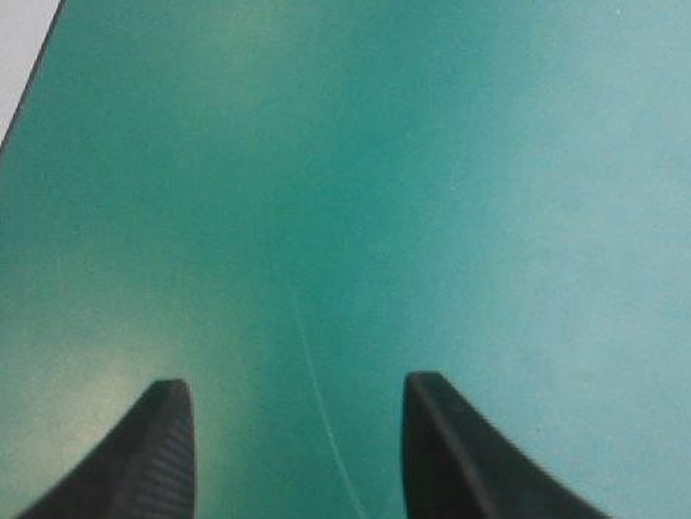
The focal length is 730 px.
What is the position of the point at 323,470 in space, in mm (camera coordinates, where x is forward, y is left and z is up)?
(266, 8, -76)

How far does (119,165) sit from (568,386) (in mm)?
193

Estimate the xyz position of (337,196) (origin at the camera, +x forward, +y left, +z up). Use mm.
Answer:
(287, 3, 25)

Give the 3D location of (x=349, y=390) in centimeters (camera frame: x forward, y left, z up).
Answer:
(27.1, -0.1, -4.8)

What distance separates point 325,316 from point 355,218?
40 millimetres

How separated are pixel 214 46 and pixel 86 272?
0.355 ft

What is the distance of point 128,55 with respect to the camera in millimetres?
307

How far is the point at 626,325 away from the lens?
10.61 inches

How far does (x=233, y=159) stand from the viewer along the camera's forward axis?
11.56 inches

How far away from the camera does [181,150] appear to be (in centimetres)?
29.6

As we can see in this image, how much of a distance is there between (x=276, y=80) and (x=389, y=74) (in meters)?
0.046

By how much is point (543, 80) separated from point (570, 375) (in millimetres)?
113

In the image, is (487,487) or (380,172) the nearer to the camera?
(487,487)

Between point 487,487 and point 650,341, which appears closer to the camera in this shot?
point 487,487

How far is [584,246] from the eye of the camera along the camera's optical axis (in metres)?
0.276

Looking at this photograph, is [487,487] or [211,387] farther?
[211,387]

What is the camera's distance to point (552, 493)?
0.084 meters

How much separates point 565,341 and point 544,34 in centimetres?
12.1

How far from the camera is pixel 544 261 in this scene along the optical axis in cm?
27.6

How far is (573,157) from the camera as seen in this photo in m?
0.284

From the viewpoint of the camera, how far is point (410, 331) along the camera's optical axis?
0.899 ft
